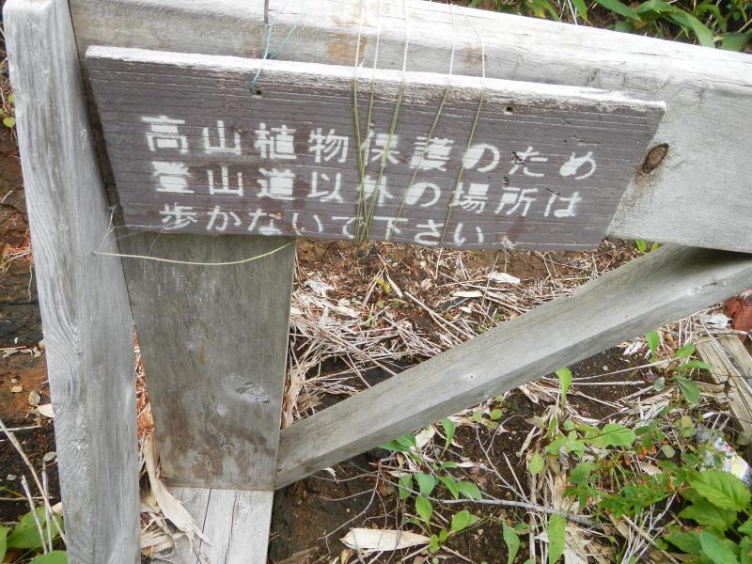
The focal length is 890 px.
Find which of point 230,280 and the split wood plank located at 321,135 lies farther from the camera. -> Point 230,280.
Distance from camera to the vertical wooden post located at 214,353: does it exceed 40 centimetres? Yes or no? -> Yes.
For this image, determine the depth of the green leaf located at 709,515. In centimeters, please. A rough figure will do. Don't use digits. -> One hundred twenty-seven centimetres.
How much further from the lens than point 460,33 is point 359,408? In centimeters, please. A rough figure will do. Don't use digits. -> Forty-two centimetres.
